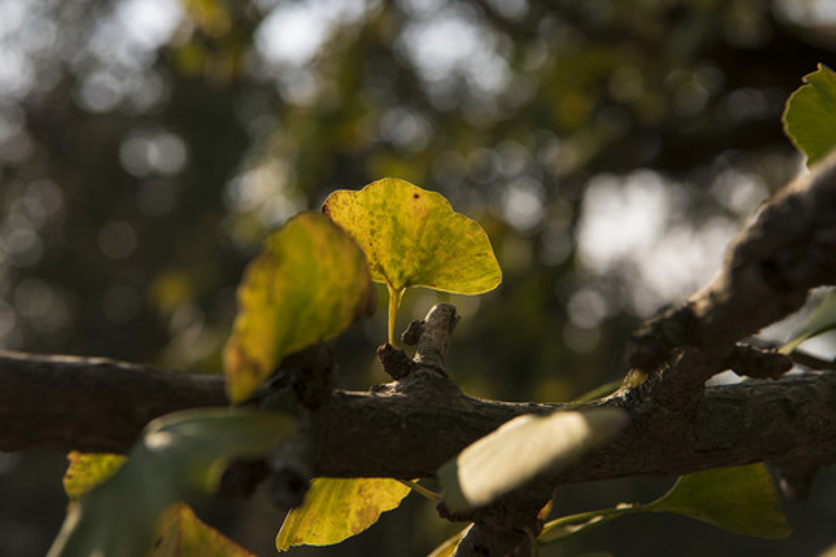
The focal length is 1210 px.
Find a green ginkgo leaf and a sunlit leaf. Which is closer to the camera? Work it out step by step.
Green ginkgo leaf: at (698, 502), depth ≈ 35.8 cm
Sunlit leaf: at (294, 299), depth ≈ 25.5 cm
Compare the depths: 25.5 < 35.8
Closer to the camera: sunlit leaf
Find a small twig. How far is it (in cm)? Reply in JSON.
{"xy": [437, 336], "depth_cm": 33.9}
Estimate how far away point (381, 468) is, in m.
0.29
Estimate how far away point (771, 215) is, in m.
0.24
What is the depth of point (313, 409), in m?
0.28
